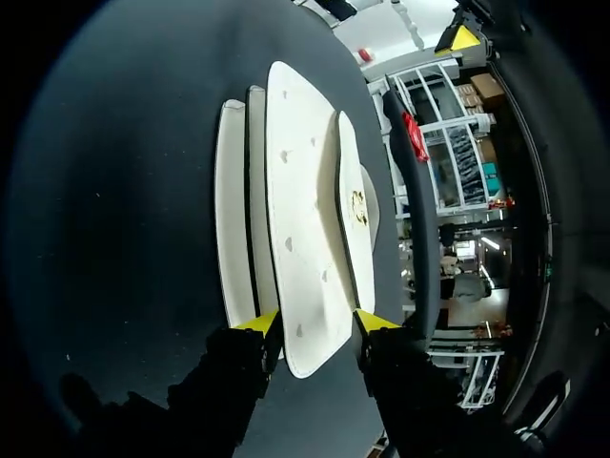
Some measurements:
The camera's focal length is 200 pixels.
<question>distance from camera to the spot at pixel (363, 122)?</question>
<answer>0.366 m</answer>
<question>Say which is more distant from the camera: the spot at pixel (466, 193) or the spot at pixel (431, 216).</question>
<answer>the spot at pixel (466, 193)</answer>
<question>The spot at pixel (175, 372) further away than the spot at pixel (357, 81)?</question>
<answer>no</answer>
<question>Please verify whether the lens is less than 0.2 m from the spot at pixel (325, 119).</question>
<answer>yes</answer>
<question>How far off is the spot at pixel (318, 149) from whoever took this picture?</question>
<answer>0.127 m</answer>
